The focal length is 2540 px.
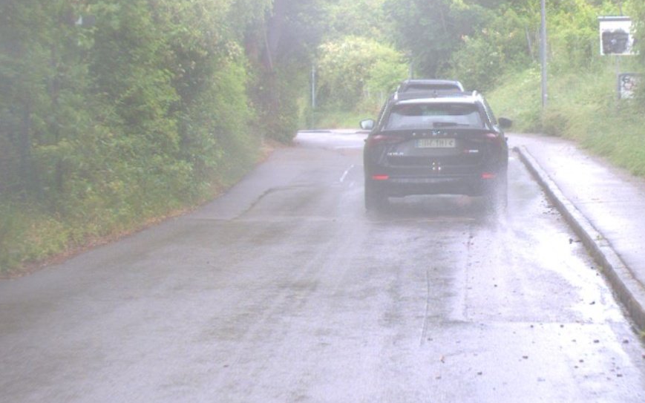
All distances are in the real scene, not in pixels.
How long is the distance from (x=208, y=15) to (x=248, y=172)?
6982 mm

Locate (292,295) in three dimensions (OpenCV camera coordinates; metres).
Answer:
(-0.21, 0.69, 18.78)

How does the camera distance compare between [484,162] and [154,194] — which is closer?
[154,194]

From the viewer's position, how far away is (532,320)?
17228mm

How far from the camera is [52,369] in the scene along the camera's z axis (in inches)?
552

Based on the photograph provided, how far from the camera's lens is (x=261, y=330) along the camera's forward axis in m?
16.0

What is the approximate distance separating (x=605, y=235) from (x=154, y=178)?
5.61 meters

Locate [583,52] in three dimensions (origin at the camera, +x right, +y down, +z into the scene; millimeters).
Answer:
(7939, -4504, 76942)

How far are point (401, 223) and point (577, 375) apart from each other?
15702mm

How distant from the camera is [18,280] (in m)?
19.7

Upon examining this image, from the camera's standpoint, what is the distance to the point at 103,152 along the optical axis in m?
24.5

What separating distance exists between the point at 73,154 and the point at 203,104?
27.5ft

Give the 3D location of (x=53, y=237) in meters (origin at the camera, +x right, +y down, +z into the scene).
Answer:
(-2.30, 0.30, 21.97)

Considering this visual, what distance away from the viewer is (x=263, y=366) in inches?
562

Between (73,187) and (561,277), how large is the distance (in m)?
6.35

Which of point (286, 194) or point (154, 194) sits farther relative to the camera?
point (286, 194)

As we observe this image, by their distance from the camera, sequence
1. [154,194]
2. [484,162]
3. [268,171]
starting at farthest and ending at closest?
1. [268,171]
2. [484,162]
3. [154,194]

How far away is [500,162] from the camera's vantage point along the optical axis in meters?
29.7

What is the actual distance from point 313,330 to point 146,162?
12.2m

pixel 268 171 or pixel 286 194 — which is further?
pixel 268 171

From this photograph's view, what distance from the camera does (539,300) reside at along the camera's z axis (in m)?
18.7

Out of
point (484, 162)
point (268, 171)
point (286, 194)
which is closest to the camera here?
point (484, 162)

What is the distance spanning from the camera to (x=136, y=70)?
2925 centimetres
